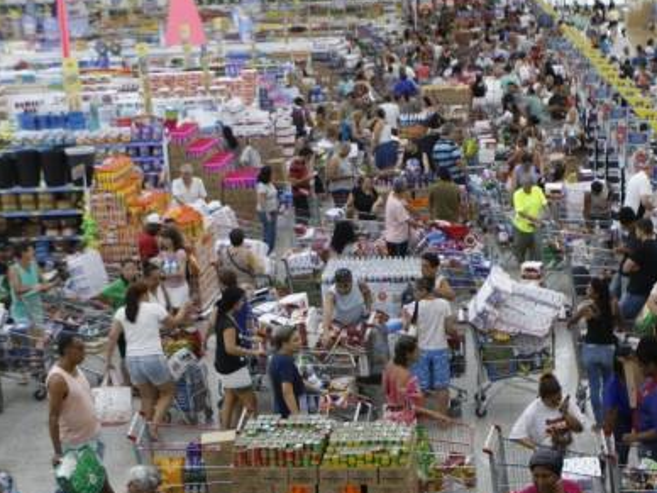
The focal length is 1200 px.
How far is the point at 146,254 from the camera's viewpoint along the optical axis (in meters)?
13.5

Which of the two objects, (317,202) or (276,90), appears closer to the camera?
(317,202)

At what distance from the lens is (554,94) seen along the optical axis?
24191mm

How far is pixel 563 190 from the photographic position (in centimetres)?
1595

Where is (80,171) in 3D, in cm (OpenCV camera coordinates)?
(-322, -96, 1597)

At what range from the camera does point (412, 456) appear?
25.9 ft

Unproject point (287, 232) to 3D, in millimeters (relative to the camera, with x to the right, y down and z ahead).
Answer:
(-658, -214, 19310)

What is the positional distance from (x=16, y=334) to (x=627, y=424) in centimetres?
681

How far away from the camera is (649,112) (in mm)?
17623

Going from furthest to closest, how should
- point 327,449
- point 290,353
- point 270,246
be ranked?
point 270,246 → point 290,353 → point 327,449

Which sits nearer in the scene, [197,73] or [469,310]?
[469,310]

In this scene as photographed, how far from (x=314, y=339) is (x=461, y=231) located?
155 inches

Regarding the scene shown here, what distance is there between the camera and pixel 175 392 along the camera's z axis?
1096 centimetres

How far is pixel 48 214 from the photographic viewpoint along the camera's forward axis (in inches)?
635

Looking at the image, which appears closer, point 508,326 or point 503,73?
point 508,326

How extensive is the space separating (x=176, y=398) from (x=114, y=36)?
3752 centimetres

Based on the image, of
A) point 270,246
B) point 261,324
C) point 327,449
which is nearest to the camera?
point 327,449

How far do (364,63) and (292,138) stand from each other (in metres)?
12.7

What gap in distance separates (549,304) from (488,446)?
3.60 metres

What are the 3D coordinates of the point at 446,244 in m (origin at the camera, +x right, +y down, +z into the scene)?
(1.40, -0.02, 14.23)

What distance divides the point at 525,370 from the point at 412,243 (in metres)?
4.19

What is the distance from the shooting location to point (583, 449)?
10002 millimetres

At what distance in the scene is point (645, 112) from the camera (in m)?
17.6
